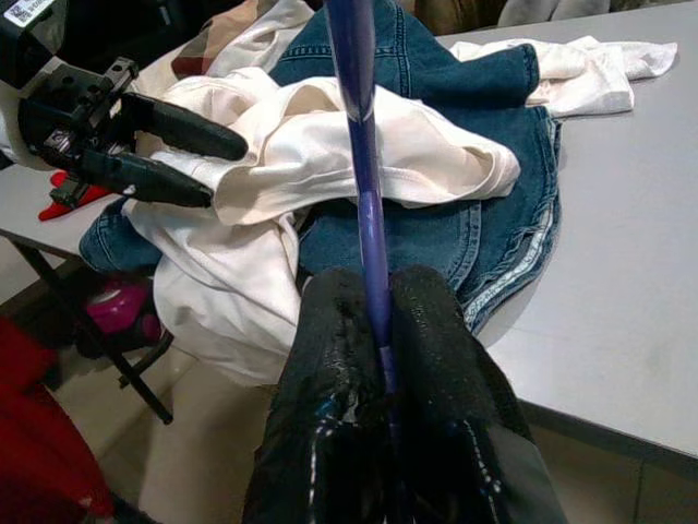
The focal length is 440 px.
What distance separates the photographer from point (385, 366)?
7.4cm

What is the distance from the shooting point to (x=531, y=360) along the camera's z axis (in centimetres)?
22.2

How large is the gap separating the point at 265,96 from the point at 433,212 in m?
0.156

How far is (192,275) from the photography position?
31.6 cm

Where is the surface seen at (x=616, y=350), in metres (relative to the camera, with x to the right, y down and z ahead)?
(0.130, 0.044, 0.215)

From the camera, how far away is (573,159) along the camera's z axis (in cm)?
36.7

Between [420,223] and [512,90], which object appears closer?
[420,223]

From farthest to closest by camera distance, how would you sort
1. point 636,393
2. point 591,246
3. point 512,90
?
point 512,90, point 591,246, point 636,393

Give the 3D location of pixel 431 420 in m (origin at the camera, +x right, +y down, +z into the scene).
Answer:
(0.011, 0.021, 0.059)

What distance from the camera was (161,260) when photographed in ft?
1.126

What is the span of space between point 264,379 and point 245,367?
16 millimetres

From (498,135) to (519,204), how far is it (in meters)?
0.100

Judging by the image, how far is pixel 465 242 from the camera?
0.929ft

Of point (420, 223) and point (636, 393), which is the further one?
point (420, 223)

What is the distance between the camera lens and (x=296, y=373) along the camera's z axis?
6.4 cm

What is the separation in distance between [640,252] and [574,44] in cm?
40.5

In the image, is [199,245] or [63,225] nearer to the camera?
[199,245]

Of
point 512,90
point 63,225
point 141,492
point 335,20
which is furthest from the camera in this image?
point 141,492

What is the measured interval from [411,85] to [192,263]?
247mm

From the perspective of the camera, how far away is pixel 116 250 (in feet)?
1.164

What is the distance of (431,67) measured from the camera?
0.416 metres

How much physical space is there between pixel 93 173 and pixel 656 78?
0.525m

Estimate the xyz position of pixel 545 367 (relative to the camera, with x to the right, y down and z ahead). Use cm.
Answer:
(9.6, 5.3, 21.7)
